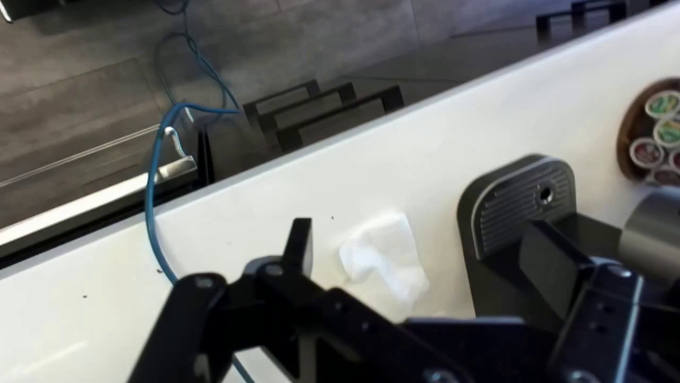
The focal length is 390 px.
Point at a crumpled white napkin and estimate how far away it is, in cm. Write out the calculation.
Location: (390, 261)
Edges: (348, 279), (417, 255)
Apparent size = √((417 - 348)² + (279 - 255)²) = 73 px
Actual size ≈ 11.4 cm
Depth = focal length × actual size / apparent size = 390 × 11.4 / 73 = 60.9 cm
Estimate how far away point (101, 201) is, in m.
0.478
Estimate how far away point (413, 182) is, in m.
0.562
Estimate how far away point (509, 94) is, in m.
0.566
